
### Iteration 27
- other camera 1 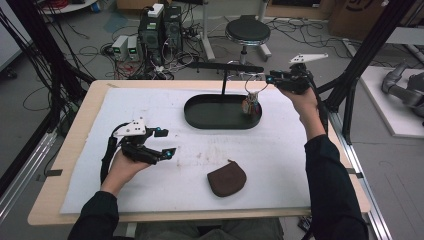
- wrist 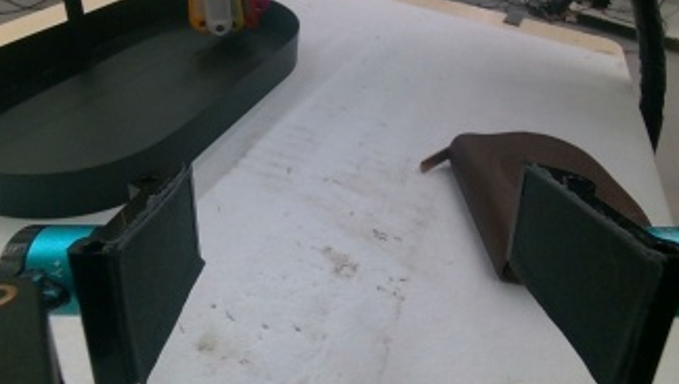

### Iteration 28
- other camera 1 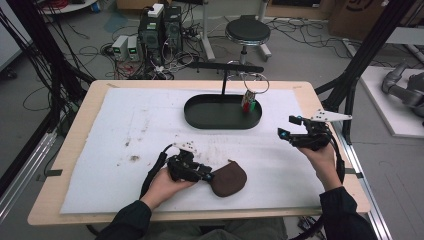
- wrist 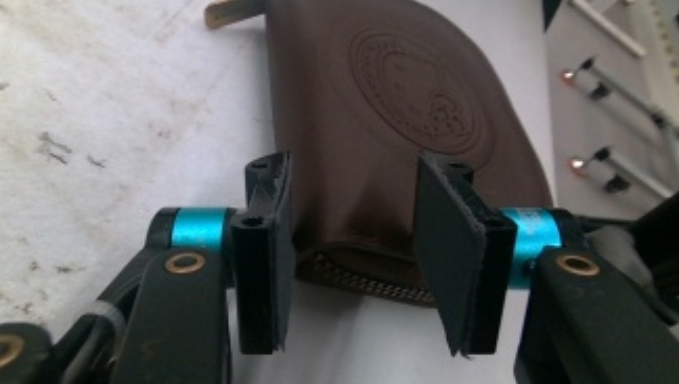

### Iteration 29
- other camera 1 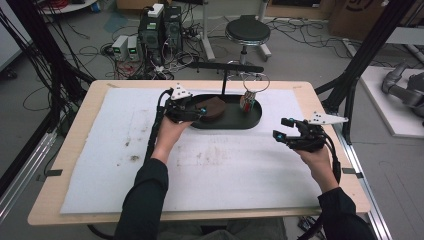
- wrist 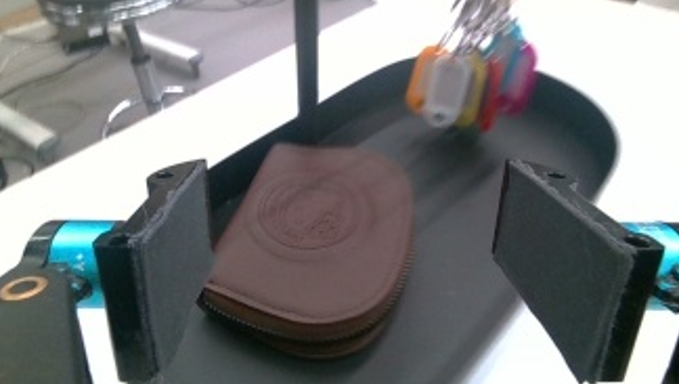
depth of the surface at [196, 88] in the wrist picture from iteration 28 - 13cm
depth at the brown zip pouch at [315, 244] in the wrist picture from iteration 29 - 20cm
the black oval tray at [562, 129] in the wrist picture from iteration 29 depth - 30cm
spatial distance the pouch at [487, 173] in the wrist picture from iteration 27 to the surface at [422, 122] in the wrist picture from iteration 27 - 9cm
